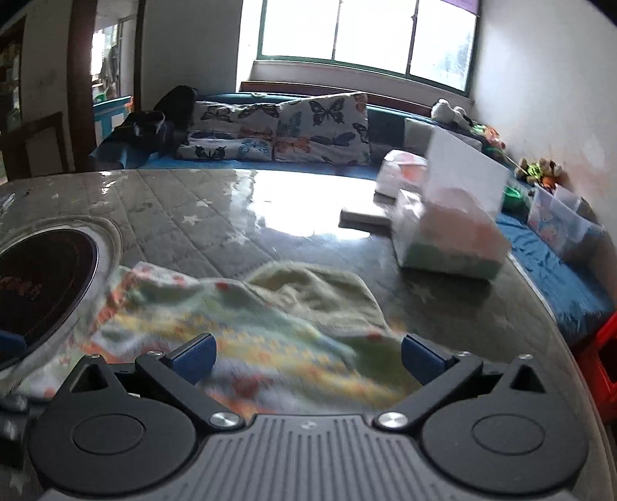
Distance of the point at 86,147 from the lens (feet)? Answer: Looks like 6 feet.
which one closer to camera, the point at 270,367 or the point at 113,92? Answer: That would be the point at 270,367.
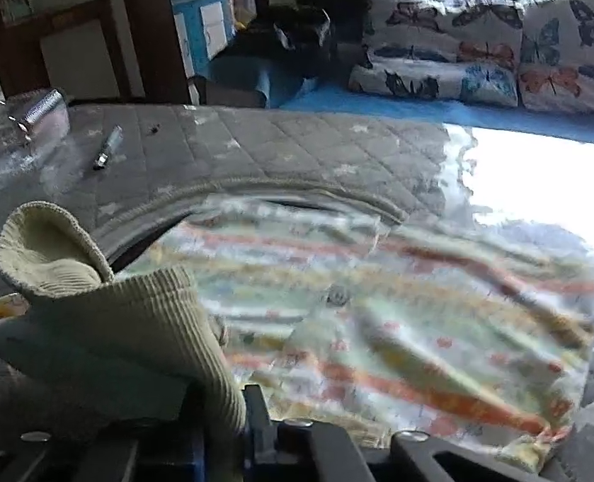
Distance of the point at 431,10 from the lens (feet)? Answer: Looks like 6 feet.
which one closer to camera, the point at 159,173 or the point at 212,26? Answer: That would be the point at 159,173.
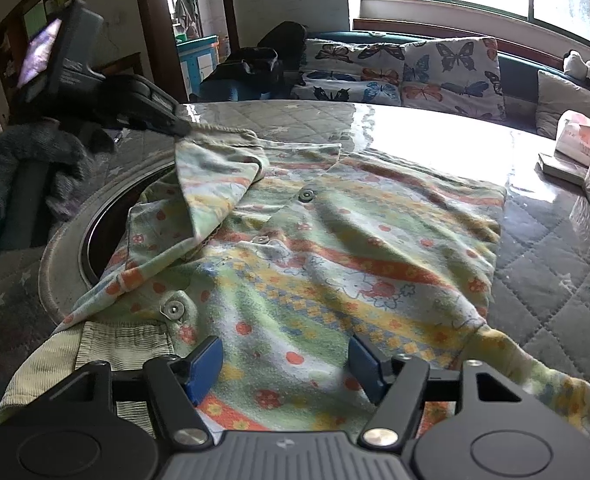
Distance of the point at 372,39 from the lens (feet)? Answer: Looks like 5 feet.
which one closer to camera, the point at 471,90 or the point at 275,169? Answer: That would be the point at 275,169.
